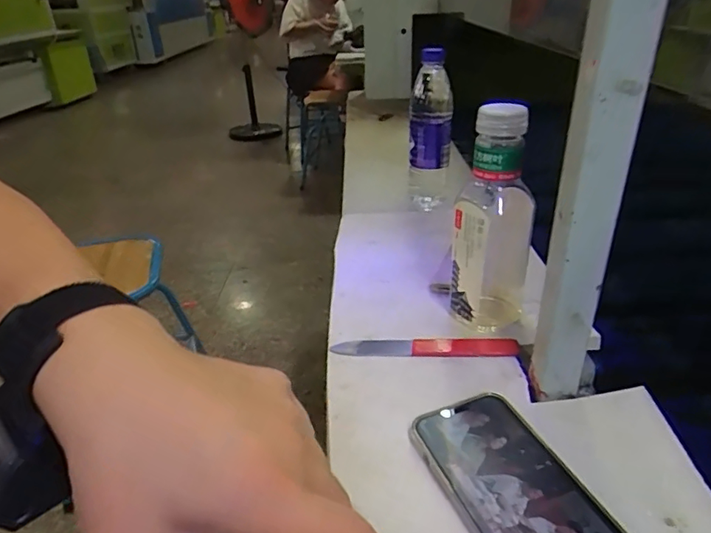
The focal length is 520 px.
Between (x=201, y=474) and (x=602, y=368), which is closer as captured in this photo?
(x=201, y=474)

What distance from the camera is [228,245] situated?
2082mm

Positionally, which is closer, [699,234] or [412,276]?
[412,276]

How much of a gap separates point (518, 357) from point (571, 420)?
75mm

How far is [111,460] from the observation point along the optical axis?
200mm

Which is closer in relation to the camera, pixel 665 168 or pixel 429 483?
pixel 429 483

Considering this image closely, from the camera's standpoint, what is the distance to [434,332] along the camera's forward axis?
0.49 m

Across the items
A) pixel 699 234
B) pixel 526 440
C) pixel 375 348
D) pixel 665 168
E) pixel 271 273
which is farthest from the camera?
pixel 271 273

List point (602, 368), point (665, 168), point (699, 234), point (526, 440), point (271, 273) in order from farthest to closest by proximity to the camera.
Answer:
point (271, 273) → point (665, 168) → point (699, 234) → point (602, 368) → point (526, 440)

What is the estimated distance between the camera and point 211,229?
2173 millimetres

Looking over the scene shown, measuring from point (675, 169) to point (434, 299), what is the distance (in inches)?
30.96

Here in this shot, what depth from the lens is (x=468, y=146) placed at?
1239 mm

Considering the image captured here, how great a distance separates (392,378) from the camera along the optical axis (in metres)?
0.44

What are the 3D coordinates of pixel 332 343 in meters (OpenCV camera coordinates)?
(-0.022, 0.072, 0.484)

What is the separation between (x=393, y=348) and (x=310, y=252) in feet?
5.71

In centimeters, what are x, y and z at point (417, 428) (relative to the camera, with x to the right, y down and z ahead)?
(4.6, 11.8, 37.5)

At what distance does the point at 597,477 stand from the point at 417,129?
541 millimetres

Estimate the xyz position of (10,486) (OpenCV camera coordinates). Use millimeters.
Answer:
(-149, 95, 225)

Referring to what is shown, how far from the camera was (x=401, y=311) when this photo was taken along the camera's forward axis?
0.53 metres

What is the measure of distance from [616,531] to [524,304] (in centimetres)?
24.8

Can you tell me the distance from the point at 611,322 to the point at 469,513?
356mm

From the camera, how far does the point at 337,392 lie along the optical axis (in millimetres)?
428

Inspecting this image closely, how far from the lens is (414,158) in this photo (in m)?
0.79
